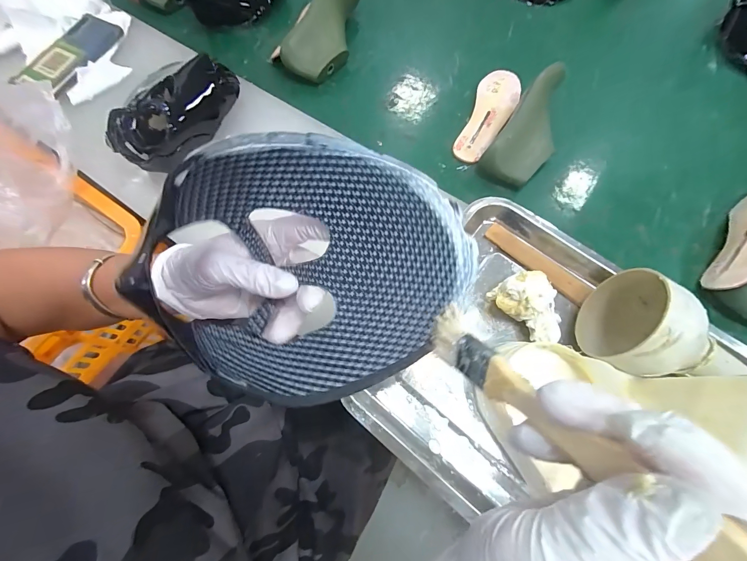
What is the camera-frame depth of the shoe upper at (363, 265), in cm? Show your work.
Opposite edges: (117, 280), (475, 280)
Actual size across the line of sight ~ 21.7 cm
Size in pixels = 475 - 117 = 358 px
Focal length ~ 320 px
Distance from the camera = focal length * actual size / size in pixels = 320 * 21.7 / 358 = 19.4 cm
